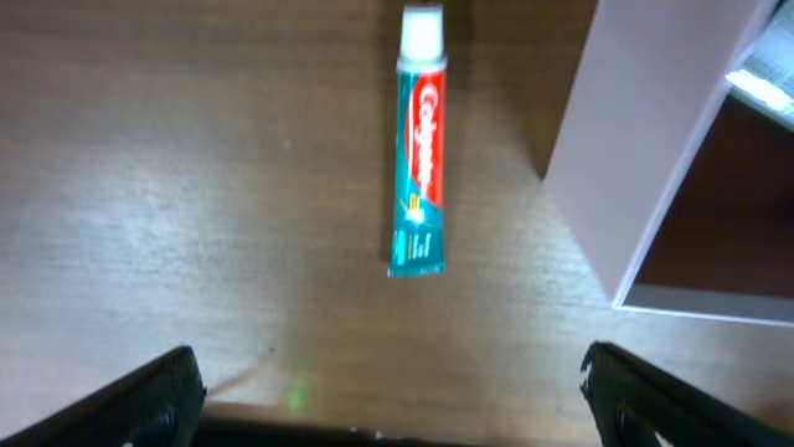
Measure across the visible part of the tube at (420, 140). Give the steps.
Actual span ≈ 2.2 cm
Opposite edges: (396, 140), (443, 140)
Span in the image = 443 - 396 = 47 px
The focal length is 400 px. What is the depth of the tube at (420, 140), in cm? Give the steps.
Depth = focal length × actual span / span in the image = 400 × 2.2 / 47 = 18.7 cm
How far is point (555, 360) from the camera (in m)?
0.294
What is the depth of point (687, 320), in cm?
26.7
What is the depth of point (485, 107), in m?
0.196
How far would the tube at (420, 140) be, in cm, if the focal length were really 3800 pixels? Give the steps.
Depth = focal length × actual span / span in the image = 3800 × 2.2 / 47 = 177.9 cm
